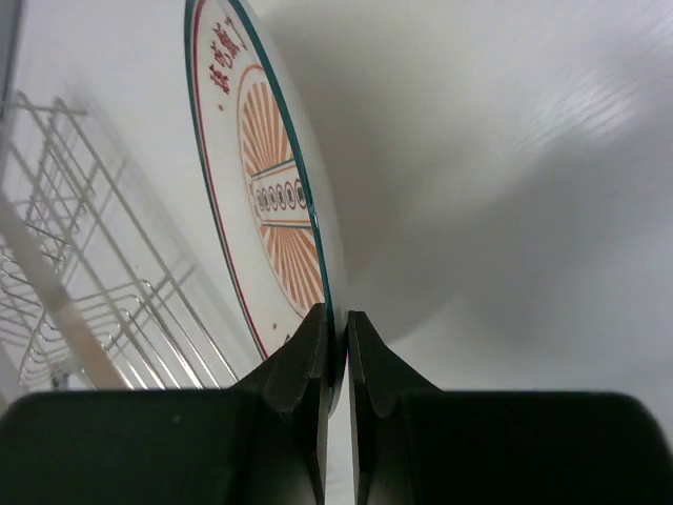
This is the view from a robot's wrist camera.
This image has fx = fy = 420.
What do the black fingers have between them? A white plate with an orange design
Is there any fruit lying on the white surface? No, there isn't any fruit on it.
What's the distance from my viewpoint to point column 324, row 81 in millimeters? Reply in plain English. Point column 324, row 81 is at a depth of 214 mm.
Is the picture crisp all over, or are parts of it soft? Somewhat soft and blurry
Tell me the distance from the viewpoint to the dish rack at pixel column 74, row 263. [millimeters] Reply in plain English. The camera depth at the dish rack at pixel column 74, row 263 is 462 mm.
